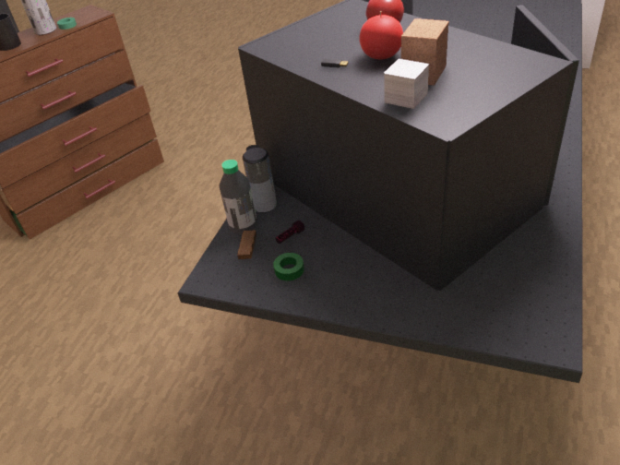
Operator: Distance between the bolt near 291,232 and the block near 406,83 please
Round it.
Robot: 16 in.
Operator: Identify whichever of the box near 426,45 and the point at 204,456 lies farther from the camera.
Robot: The point at 204,456.
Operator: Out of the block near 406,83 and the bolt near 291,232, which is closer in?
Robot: The block.
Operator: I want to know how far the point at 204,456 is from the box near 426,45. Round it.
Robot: 45 in.
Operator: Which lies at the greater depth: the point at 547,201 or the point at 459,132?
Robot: The point at 547,201.
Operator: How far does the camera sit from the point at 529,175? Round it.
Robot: 42 in.
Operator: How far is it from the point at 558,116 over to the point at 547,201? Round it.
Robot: 8 in.
